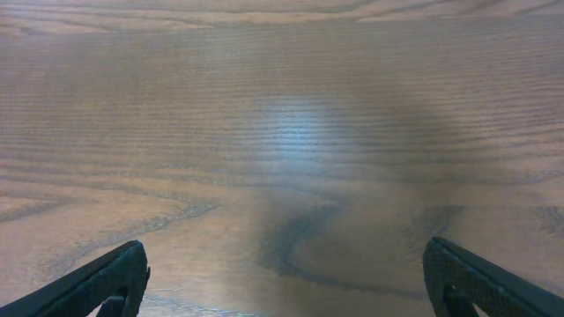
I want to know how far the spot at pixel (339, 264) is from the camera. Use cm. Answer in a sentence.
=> Relative to the camera, the spot at pixel (339, 264) sits at a depth of 17.1 cm.
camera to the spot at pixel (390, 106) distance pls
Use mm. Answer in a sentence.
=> The z-distance from the camera to the spot at pixel (390, 106) is 221 mm.
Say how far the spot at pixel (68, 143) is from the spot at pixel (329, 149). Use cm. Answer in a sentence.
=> The Euclidean distance from the spot at pixel (68, 143) to the spot at pixel (329, 149) measures 20.6 cm.
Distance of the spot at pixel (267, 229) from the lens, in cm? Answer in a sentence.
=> From where the picture was taken, the spot at pixel (267, 229) is about 18.4 cm away.
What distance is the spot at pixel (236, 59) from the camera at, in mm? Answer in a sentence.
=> From the viewpoint of this photo, the spot at pixel (236, 59) is 256 mm away.
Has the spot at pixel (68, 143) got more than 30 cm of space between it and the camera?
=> No.
